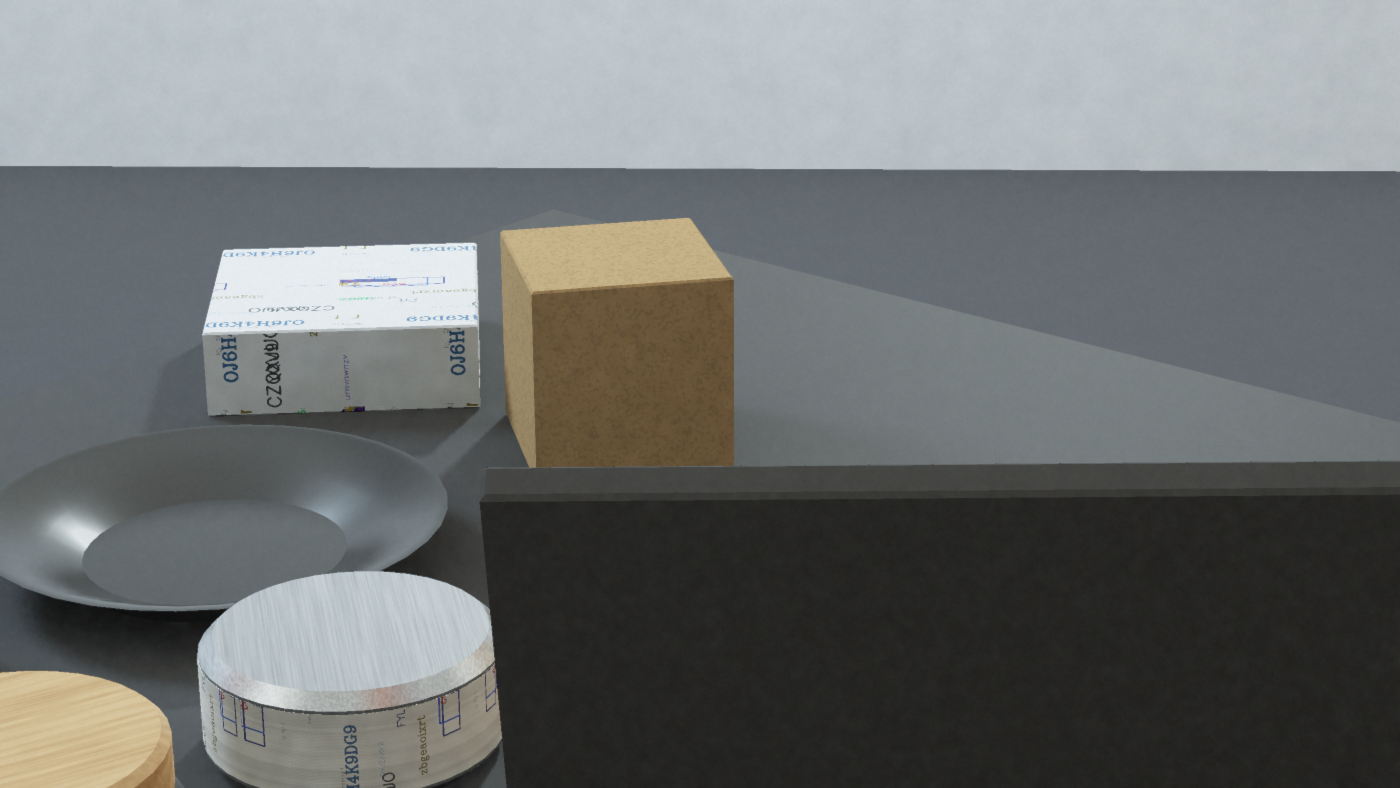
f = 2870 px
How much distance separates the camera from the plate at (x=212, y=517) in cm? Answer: 95.1 centimetres.
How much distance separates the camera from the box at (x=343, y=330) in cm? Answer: 104.0 centimetres.
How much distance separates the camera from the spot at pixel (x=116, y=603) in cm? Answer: 85.7 centimetres.
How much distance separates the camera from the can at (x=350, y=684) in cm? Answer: 76.8 centimetres.
